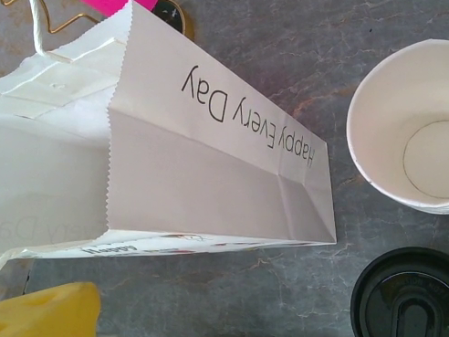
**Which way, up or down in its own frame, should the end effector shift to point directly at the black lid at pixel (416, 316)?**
To aim directly at the black lid at pixel (416, 316), the end effector must shift, in its own frame, down.

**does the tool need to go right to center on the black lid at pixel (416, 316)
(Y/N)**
Y

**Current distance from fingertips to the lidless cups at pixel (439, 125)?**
About 23.0 centimeters from the lidless cups at pixel (439, 125).

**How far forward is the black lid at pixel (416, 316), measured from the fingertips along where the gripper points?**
8.7 centimeters ahead.

